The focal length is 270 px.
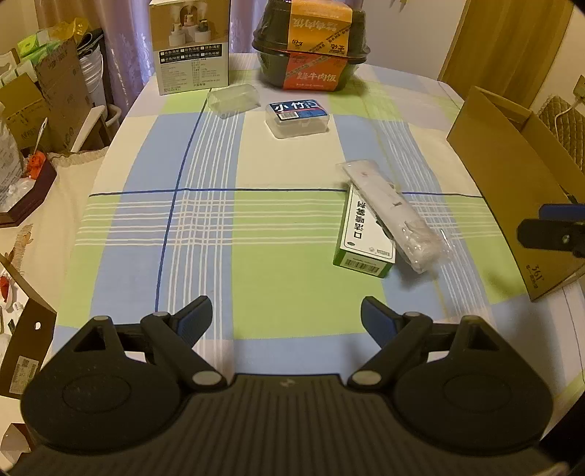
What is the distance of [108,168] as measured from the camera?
1.021 ft

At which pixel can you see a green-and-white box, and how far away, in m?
(360, 236), 0.255 m

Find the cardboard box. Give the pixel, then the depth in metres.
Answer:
(512,183), 0.290 metres

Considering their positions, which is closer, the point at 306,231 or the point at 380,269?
the point at 380,269

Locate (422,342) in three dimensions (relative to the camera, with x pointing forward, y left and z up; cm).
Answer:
(8.0, -4.6, -3.7)

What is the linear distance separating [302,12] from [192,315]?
0.437m

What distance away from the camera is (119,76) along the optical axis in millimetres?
1138

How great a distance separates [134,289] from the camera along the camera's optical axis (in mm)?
229

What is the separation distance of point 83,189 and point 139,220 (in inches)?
21.98

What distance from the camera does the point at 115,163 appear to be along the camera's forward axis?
31.7 centimetres

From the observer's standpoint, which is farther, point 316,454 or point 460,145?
point 460,145

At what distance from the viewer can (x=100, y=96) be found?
1.054 metres

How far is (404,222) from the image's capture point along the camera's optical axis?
246 millimetres

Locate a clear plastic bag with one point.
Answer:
(391,214)

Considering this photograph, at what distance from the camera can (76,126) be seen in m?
0.815

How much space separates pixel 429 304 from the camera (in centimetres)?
25.2

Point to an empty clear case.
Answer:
(234, 99)

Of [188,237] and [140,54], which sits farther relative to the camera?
[140,54]

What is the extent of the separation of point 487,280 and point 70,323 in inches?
18.73

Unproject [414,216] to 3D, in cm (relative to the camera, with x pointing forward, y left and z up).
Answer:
(25.1, -12.6, 1.7)

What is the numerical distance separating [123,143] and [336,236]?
332 millimetres

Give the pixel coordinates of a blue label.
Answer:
(298,114)

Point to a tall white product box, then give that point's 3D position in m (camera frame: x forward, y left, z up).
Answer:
(190, 44), at (0.352, 0.161, 0.313)
